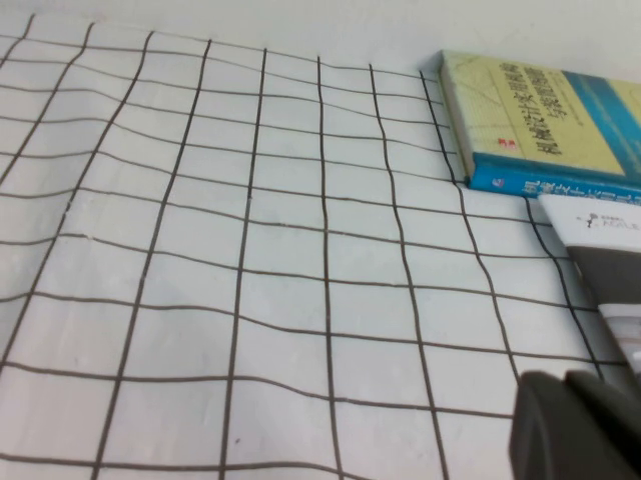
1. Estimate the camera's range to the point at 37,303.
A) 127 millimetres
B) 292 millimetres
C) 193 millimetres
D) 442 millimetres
B)
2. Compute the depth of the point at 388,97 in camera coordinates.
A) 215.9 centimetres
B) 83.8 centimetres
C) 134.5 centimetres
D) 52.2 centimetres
D)
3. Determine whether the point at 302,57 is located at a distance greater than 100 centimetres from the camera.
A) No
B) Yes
A)
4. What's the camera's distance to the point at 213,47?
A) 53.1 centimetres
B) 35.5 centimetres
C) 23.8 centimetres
A)
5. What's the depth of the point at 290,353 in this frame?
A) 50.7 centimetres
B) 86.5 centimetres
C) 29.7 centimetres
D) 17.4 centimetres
C)
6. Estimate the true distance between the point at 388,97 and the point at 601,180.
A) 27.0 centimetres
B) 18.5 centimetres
B)
